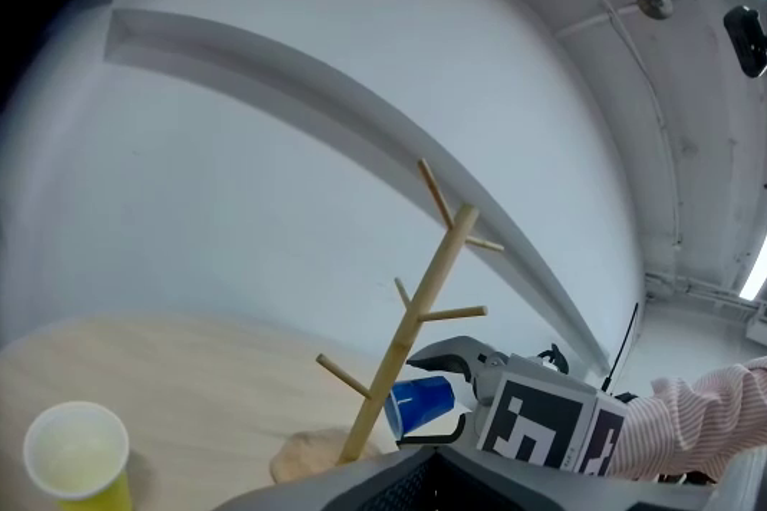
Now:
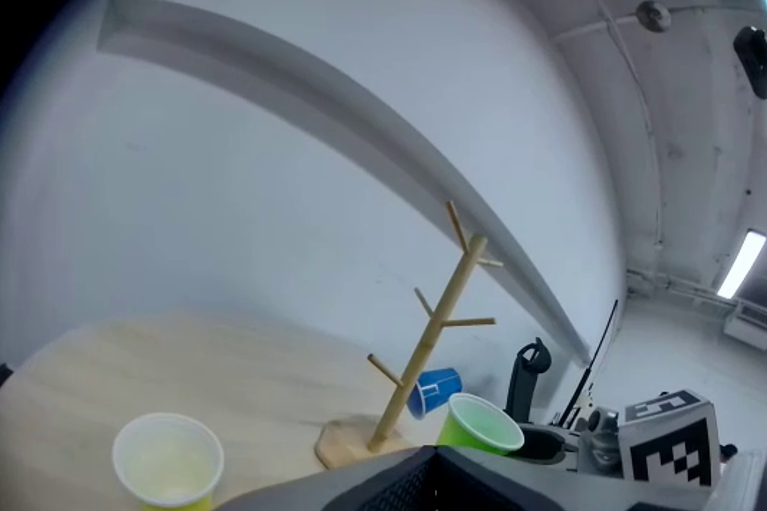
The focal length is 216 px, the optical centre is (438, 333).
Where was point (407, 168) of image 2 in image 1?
[408, 166]
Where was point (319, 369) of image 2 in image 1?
[305, 374]
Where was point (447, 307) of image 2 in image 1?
[427, 298]
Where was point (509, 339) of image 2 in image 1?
[521, 346]
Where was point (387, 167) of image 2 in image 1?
[387, 164]
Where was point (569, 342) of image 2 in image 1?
[587, 349]
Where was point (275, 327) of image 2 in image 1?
[268, 330]
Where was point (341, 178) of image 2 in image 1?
[339, 177]
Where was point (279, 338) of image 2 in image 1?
[269, 340]
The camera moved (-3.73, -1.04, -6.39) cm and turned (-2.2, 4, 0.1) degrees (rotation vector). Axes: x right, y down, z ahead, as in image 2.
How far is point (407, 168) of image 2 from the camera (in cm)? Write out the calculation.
Match in image 1: (408, 166)
Lens distortion: too large to triangulate
Depth by eye ≈ 71.7 cm
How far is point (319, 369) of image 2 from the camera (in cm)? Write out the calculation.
Match in image 1: (305, 374)
Lens distortion: too large to triangulate
Depth by eye ≈ 46.6 cm
